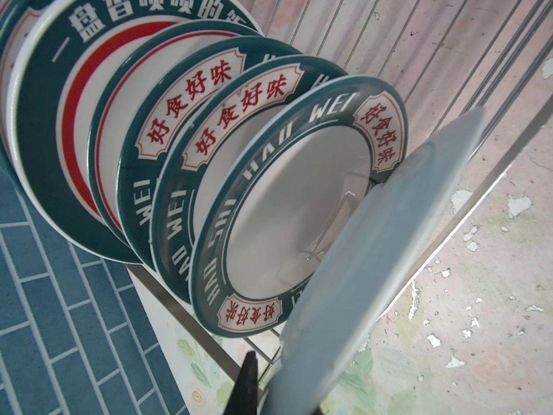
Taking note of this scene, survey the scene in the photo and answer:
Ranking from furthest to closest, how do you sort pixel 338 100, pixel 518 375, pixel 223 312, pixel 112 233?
pixel 518 375 > pixel 112 233 > pixel 223 312 > pixel 338 100

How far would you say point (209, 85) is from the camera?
13.2 centimetres

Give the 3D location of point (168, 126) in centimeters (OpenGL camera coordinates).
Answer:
(-6.2, 4.3, -13.5)

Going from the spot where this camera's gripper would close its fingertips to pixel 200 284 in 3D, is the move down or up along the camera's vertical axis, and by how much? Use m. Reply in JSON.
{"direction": "up", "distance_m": 0.019}

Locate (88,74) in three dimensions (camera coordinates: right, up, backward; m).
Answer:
(-0.106, 0.070, -0.135)

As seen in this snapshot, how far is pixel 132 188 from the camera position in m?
0.13

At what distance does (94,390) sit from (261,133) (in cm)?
47.1

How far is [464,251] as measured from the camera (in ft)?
0.69

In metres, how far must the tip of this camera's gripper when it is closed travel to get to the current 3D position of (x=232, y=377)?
0.31

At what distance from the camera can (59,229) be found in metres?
0.15

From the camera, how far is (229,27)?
0.15 m

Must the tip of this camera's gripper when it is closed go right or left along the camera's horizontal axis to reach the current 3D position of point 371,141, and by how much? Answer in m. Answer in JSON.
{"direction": "right", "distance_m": 0.065}

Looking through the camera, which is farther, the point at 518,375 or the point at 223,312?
the point at 518,375

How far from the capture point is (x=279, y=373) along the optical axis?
7.2cm

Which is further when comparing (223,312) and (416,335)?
(416,335)

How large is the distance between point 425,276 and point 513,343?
0.265 ft

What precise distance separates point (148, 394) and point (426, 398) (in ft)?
1.44

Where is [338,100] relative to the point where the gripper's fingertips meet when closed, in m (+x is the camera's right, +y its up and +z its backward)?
(0.034, 0.108, -0.033)

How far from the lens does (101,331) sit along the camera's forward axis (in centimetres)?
38.7

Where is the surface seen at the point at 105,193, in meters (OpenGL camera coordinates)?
(-0.109, 0.008, -0.146)

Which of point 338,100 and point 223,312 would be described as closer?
point 338,100

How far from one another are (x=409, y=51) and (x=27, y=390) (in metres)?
0.58

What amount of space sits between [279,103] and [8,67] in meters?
0.14

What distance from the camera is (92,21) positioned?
12.5cm

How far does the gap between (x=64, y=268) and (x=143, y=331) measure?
176mm

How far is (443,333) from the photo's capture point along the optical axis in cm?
21.9

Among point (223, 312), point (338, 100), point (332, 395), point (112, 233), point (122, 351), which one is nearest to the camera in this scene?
point (338, 100)
